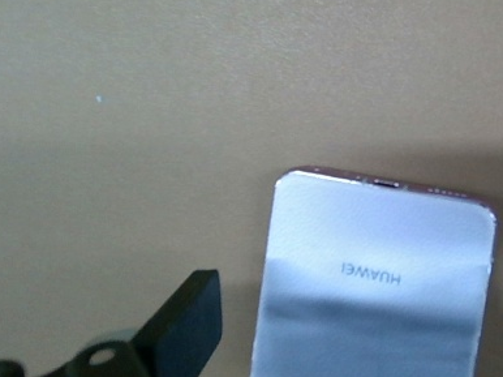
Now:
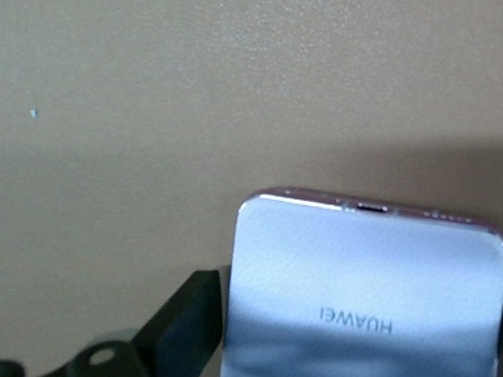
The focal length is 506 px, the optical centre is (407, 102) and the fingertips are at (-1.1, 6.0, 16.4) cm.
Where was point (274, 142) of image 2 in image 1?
[303, 129]
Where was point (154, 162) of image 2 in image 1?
[201, 142]
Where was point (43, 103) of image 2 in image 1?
[107, 91]
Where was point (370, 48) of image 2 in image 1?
[386, 53]
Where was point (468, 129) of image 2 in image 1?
[466, 123]
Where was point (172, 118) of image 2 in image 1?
[218, 106]
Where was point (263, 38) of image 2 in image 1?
[297, 41]
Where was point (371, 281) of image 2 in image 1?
[384, 242]
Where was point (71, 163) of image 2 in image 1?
[130, 142]
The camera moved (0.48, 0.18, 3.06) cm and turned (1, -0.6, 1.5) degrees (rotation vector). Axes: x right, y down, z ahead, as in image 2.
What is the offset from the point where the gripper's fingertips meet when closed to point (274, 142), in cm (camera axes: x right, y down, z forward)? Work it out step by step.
In image 1: (303, 129)
Lens distortion: small
Corrected for the turn = (303, 129) rotated by (-1, 0.6, -1.5) degrees = (309, 140)
Parallax in x = 309 - 274 = 35 px
Pixels from centre = 309 - 407 = -98 px
Depth = (focal length * move right - pixels from centre * move ahead) / parallax = (506 * 0.48 - (-98) * 3.06) / 35 = (242.88 - (-299.88)) / 35 = 542.76 / 35 = 15.5 cm
Right of the camera = (x - centre x) * depth / focal length = (274 - 407) * 15.5 / 506 = -4.1 cm
Down from the camera = (y - centre y) * depth / focal length = (142 - 102) * 15.5 / 506 = 1.2 cm
From the fingertips = (right, down, depth) - fingertips = (-4.1, 1.2, 15.5) - (-1.1, 6.0, 16.4) = (-3.0, -4.8, -0.9) cm
If I closed now, would that point be between the fingertips? no
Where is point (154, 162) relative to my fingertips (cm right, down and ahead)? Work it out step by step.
In image 1: (201, 142)
Lens distortion: small
Corrected for the turn = (201, 142) rotated by (-1, 0.6, -1.5) degrees = (208, 156)
Parallax in x = 208 - 154 = 54 px
Pixels from centre = 208 - 407 = -199 px
Depth = (focal length * move right - pixels from centre * move ahead) / parallax = (506 * 0.48 - (-199) * 3.06) / 54 = (242.88 - (-608.94)) / 54 = 851.82 / 54 = 15.8 cm
Right of the camera = (x - centre x) * depth / focal length = (154 - 407) * 15.8 / 506 = -7.9 cm
Down from the camera = (y - centre y) * depth / focal length = (162 - 102) * 15.8 / 506 = 1.9 cm
From the fingertips = (right, down, depth) - fingertips = (-7.9, 1.9, 15.8) - (-1.1, 6.0, 16.4) = (-6.8, -4.1, -0.6) cm
If I closed now, would that point be between the fingertips? no
